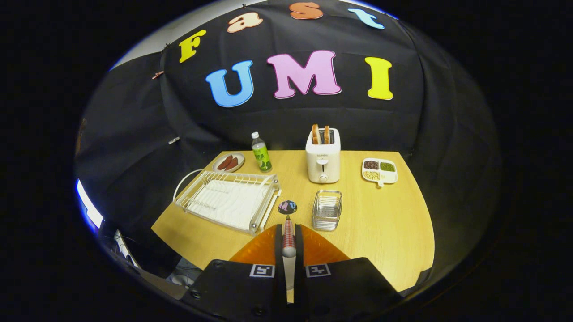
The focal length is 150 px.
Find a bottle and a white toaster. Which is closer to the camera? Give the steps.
Bottle: pixel (259, 146), depth ≈ 59.4 cm
White toaster: pixel (323, 153), depth ≈ 47.1 cm
Depths: 47.1 < 59.4
Answer: white toaster
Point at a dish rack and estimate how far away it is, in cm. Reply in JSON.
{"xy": [227, 198], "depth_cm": 55.3}
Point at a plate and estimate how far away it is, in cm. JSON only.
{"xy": [237, 154], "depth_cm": 82.9}
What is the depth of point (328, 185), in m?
0.547
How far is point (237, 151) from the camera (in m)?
0.920
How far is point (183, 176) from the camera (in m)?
0.969
